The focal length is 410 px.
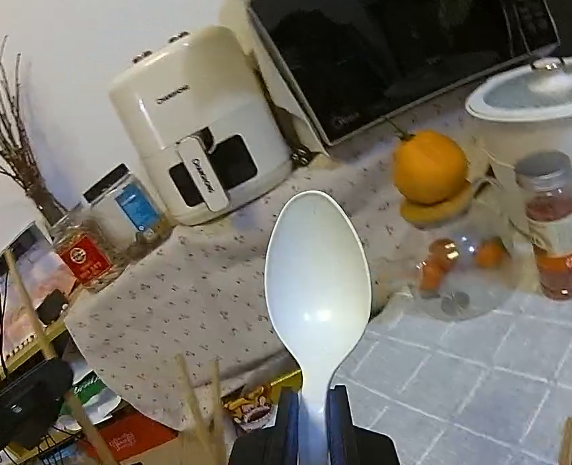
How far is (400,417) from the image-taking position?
1.160ft

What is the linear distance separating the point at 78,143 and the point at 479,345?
0.89 metres

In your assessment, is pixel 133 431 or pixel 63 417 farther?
pixel 133 431

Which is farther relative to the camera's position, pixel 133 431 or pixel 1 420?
pixel 133 431

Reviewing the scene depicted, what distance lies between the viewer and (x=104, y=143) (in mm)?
859

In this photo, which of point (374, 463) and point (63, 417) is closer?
point (374, 463)

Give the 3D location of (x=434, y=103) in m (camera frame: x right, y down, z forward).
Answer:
(0.229, -0.212, 0.605)

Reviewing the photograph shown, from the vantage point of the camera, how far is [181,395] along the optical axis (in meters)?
0.73

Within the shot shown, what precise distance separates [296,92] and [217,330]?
41.7 cm

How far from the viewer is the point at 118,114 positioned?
2.096 feet

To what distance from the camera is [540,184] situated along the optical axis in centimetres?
31.8

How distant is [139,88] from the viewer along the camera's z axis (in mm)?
586

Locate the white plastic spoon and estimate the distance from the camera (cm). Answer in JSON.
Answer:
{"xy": [317, 277], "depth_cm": 14.1}

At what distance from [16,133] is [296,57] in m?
0.68

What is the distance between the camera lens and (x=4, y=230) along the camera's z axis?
89.1cm

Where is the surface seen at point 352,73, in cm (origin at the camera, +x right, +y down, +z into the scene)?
(8.8, -22.5, 54.3)

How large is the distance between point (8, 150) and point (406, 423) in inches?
36.70

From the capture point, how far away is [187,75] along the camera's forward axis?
58.1cm
